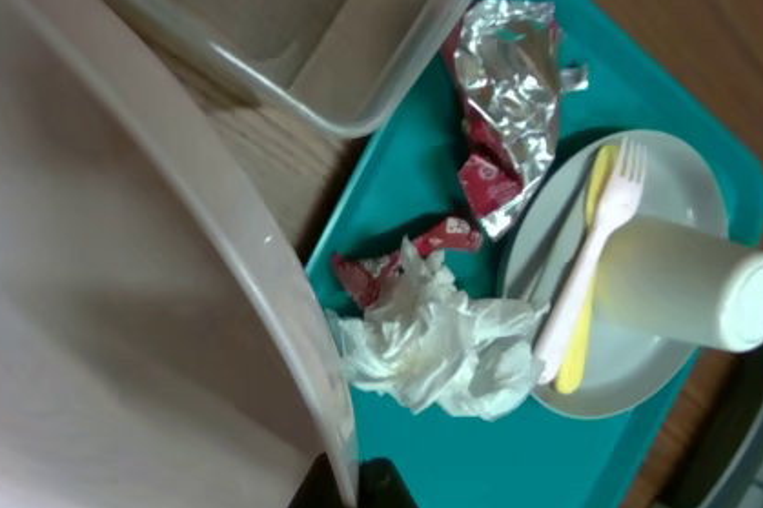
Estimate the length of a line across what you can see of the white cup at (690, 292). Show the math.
Actual span: about 6.3 cm
Edge pixels: (678, 338), (706, 233)
Span in the image = sqrt((706 - 678)^2 + (338 - 233)^2) = 109 px
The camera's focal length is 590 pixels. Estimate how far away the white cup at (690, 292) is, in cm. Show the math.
Distance = focal length * actual span / span in the image = 590 * 6.3 / 109 = 34.1 cm
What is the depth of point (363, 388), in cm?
30.8
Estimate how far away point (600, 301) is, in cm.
38.0
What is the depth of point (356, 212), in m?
0.31
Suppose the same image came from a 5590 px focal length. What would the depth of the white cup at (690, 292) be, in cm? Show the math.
Distance = focal length * actual span / span in the image = 5590 * 6.3 / 109 = 323.1 cm
